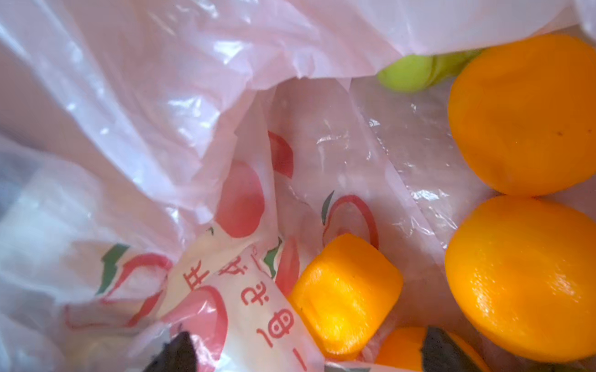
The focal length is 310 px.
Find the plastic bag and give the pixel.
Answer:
(121, 70)

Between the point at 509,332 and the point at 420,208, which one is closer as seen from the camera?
the point at 509,332

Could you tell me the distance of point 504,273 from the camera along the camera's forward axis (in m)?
0.142

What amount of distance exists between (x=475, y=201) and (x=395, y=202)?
0.168ft

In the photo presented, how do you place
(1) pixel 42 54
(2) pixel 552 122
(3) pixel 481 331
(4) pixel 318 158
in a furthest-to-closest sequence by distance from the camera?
(4) pixel 318 158
(3) pixel 481 331
(2) pixel 552 122
(1) pixel 42 54

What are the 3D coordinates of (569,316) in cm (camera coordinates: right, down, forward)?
(11.9, 5.3, 13.0)

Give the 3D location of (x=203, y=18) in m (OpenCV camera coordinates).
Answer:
(-0.024, -0.041, 0.079)

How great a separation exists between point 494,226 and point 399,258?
0.252 feet

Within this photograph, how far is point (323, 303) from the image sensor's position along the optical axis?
0.177 meters

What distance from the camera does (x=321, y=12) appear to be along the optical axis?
0.083m

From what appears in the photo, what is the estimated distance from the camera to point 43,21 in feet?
0.214

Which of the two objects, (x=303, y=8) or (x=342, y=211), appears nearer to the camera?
(x=303, y=8)

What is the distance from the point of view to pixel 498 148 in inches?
5.58

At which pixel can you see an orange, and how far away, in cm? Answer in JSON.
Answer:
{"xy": [533, 279], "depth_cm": 13.6}

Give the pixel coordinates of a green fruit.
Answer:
[410, 70]

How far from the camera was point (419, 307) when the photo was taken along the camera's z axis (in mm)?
208

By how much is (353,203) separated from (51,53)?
0.195 m

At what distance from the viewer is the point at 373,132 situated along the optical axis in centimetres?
22.8

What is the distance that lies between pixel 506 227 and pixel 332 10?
0.422 feet

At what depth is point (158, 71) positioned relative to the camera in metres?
0.079
